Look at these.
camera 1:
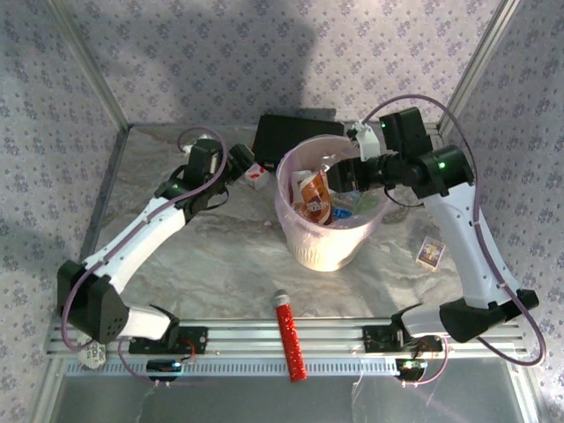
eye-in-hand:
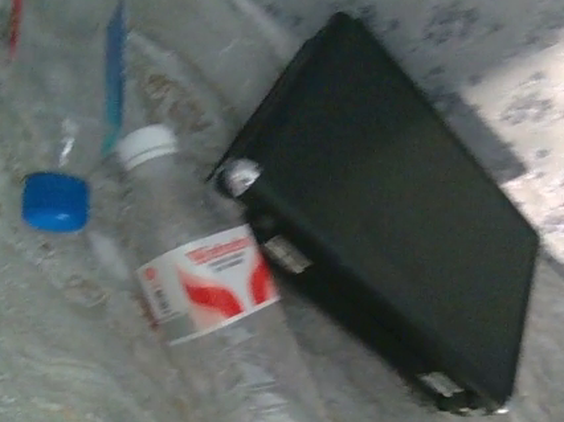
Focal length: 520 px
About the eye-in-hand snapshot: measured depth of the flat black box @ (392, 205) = 0.386 m
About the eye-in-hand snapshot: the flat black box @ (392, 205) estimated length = 0.300 m
